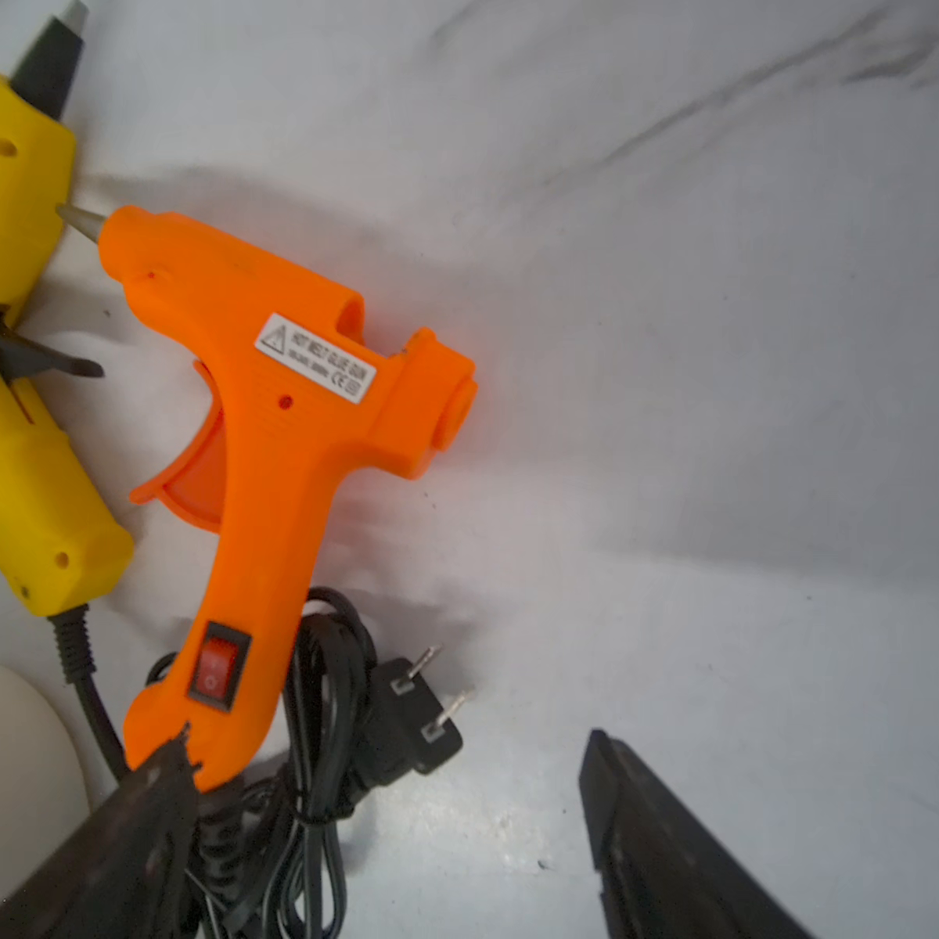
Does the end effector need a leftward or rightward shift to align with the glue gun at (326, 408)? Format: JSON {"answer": "left"}
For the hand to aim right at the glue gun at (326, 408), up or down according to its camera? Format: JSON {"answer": "up"}
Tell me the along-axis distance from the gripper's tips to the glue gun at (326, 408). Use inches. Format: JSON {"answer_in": 1.7}
